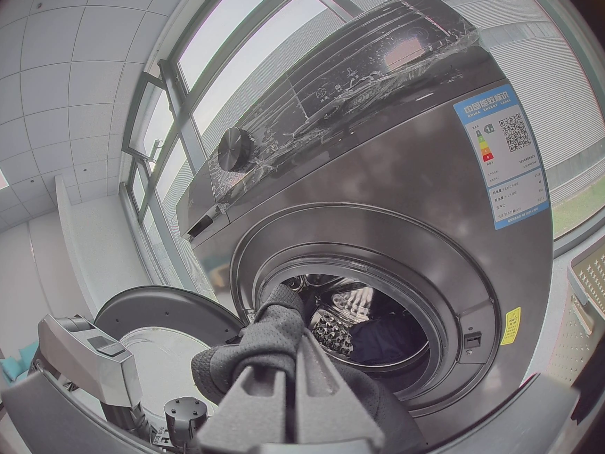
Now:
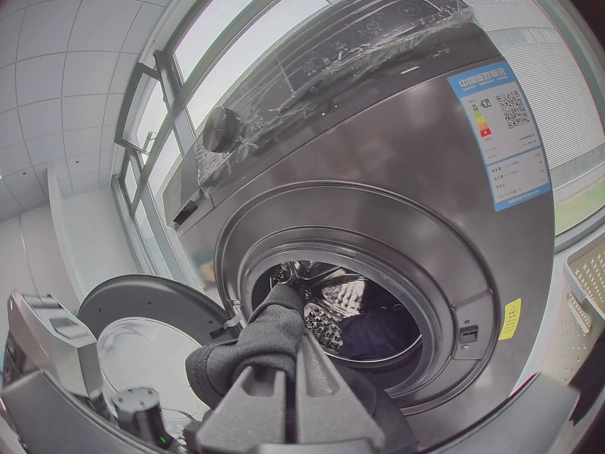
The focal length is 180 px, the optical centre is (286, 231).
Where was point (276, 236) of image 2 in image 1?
[290, 251]
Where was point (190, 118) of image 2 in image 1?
[196, 126]
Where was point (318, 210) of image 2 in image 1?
[331, 228]
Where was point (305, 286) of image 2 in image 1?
[315, 293]
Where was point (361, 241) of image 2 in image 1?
[370, 256]
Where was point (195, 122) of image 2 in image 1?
[201, 129]
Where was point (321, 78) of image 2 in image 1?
[334, 106]
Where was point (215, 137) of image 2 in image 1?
[231, 157]
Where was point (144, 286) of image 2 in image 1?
[161, 297]
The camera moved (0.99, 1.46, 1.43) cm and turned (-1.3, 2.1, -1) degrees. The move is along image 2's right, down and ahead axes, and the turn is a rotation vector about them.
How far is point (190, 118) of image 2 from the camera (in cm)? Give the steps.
Match in image 1: (196, 126)
Lens distortion: too large to triangulate
Depth ≈ 137.4 cm
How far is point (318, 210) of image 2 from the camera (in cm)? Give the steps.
Match in image 1: (331, 228)
Lens distortion: small
With the camera's turn undone = (331, 228) rotated by (1.3, -2.1, 1) degrees = (324, 225)
Disparity in y = 225 - 210 = 15 px
Pixels from centre = 225 - 231 = -6 px
Depth = (focal length * move down - pixels from centre * move ahead) / disparity = (180 * 1.46 - (-6) * 1.43) / 15 = (262.8 - (-8.58)) / 15 = 271.38 / 15 = 18.1 cm
